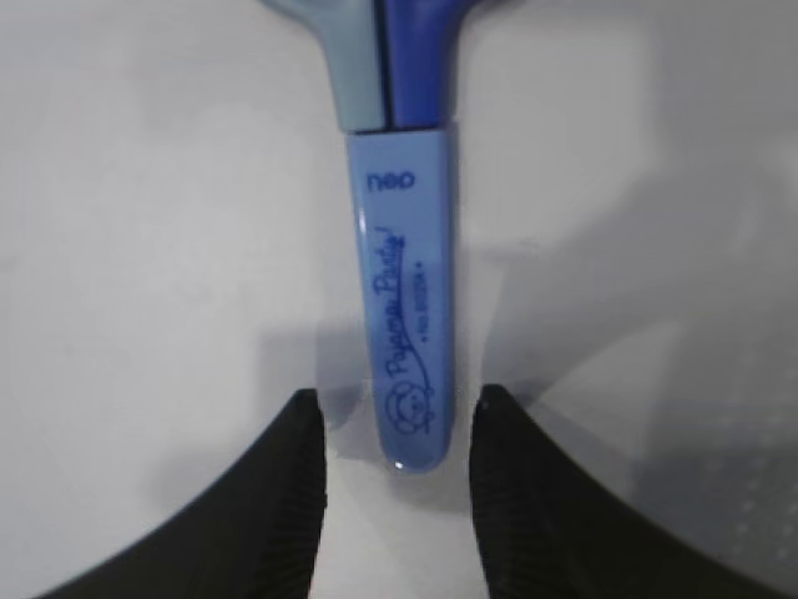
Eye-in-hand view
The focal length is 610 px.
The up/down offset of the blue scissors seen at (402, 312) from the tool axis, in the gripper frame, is 1.8 cm up.
